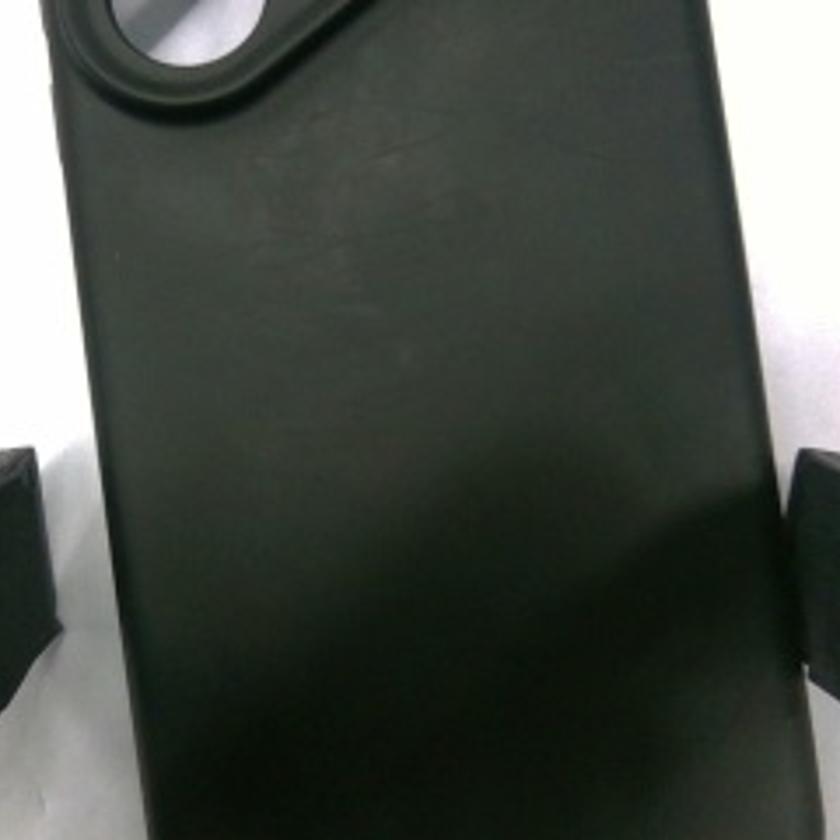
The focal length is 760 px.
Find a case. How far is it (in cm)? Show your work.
Position in the image: (428, 435)
Endpoints: (103, 461), (756, 378)
Size in the image = sqrt((756 - 103)^2 + (461 - 378)^2) = 658 px
Physical size: about 7.0 cm
Depth = focal length * physical size / size in the image = 760 * 7.0 / 658 = 8.1 cm
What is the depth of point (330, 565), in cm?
8.0
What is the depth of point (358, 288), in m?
0.08
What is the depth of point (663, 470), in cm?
7.9
